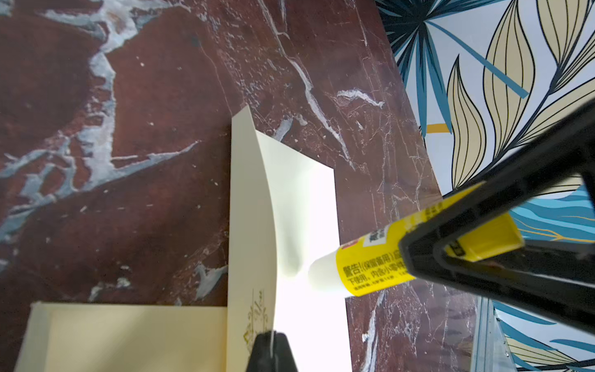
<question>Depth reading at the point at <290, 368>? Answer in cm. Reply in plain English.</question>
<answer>The depth is 7.6cm.</answer>
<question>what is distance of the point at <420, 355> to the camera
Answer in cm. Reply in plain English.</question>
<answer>It's 29.7cm away.</answer>
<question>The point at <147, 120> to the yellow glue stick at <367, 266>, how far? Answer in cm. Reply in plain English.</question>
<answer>About 12.3cm apart.</answer>
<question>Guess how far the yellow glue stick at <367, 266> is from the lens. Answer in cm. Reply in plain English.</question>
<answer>It's roughly 13.3cm from the lens.</answer>
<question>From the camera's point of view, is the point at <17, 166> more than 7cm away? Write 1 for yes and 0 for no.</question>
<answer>1</answer>
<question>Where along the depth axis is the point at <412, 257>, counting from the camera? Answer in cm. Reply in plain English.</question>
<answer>About 11.7cm from the camera.</answer>
